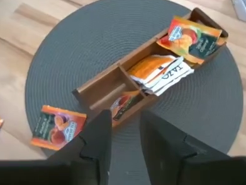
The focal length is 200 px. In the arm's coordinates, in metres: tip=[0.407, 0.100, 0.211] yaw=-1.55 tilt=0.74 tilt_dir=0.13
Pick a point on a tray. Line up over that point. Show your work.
Tray: at (107, 88)
Spot straight below the gripper: (129, 147)
Error right in the image ≈ -0.033 m
Error up in the image ≈ 0.091 m
Image right, in the arm's axes = (cos(yaw), sin(yaw)) = (cos(-1.55), sin(-1.55)) = (0.021, -1.000)
Image up, in the arm's axes = (-sin(yaw), cos(yaw)) = (1.000, 0.021)
Move = error right × image right + error up × image up = -0.033 × (0.021, -1.000) + 0.091 × (1.000, 0.021) = (0.090, 0.035) m
Target = tip + move = (0.407, 0.100) + (0.090, 0.035) = (0.497, 0.135) m
Distance to move = √(0.090² + 0.035²) = 0.097 m
Lined up before moving (within 0.02 m)? 0.097 ≥ 0.02, so no
